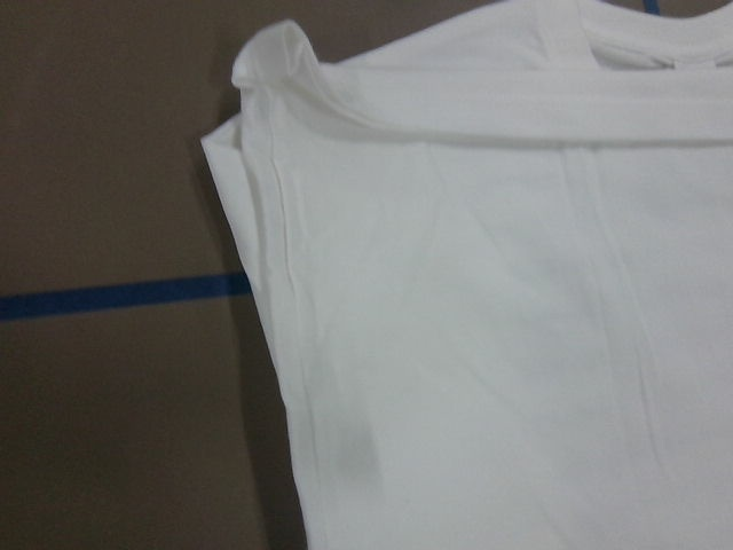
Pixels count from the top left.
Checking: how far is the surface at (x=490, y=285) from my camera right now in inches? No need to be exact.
10
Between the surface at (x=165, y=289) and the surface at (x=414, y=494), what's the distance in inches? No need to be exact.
5
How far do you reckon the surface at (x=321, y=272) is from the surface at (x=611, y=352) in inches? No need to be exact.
6
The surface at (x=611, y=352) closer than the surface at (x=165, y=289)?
no
